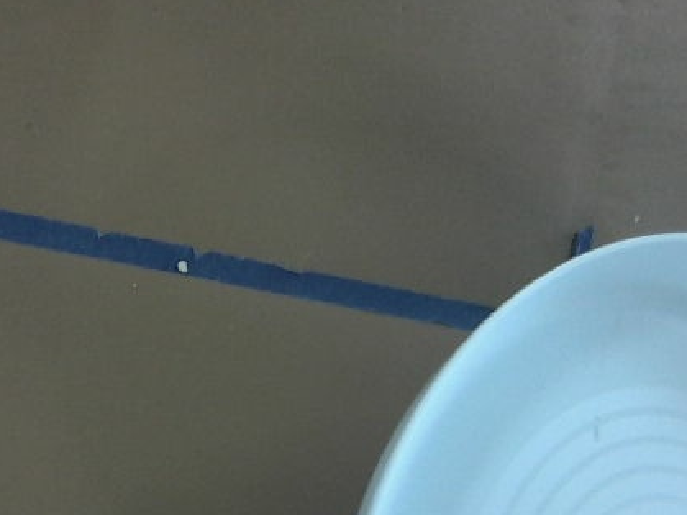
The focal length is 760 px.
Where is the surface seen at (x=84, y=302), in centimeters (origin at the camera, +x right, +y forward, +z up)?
(-8.4, 24.2, -1.5)

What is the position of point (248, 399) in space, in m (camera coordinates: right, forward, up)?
(-0.032, 0.250, -0.047)

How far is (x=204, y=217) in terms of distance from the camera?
254 millimetres

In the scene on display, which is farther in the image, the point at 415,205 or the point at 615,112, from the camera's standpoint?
the point at 615,112

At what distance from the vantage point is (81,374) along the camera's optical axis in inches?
9.41

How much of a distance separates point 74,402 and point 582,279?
157 mm

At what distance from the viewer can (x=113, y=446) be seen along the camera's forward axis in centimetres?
23.9

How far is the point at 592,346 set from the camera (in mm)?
194

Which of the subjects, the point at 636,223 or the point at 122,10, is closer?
the point at 122,10

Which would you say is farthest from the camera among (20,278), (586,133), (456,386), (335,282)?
(586,133)

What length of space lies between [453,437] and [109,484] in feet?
0.394

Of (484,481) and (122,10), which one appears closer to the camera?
(484,481)

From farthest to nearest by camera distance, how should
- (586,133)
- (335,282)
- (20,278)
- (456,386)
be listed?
1. (586,133)
2. (335,282)
3. (20,278)
4. (456,386)

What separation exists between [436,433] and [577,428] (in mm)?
41

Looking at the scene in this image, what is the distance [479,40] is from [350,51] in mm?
49

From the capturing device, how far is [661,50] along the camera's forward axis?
11.85 inches

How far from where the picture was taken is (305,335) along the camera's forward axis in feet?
0.844

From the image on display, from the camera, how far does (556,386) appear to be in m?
0.191

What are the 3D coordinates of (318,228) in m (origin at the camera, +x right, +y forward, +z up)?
(-0.009, 0.262, 0.010)

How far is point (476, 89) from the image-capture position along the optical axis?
282 millimetres

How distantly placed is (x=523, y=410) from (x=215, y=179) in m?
0.128

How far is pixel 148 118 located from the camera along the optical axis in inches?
9.97

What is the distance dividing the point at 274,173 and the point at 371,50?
2.26 inches
